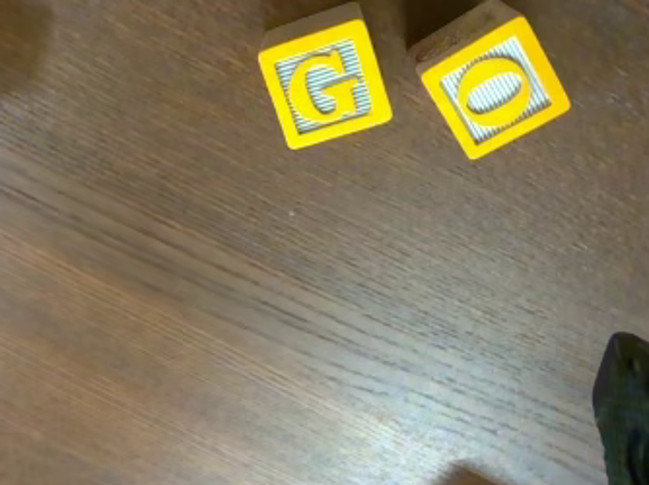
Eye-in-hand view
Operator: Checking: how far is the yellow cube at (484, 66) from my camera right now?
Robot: approximately 0.167 m
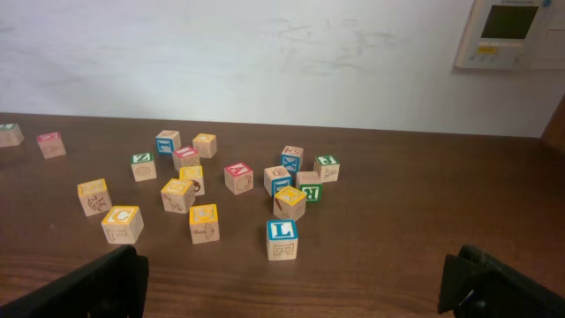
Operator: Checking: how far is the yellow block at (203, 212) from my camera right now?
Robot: approximately 0.328 m
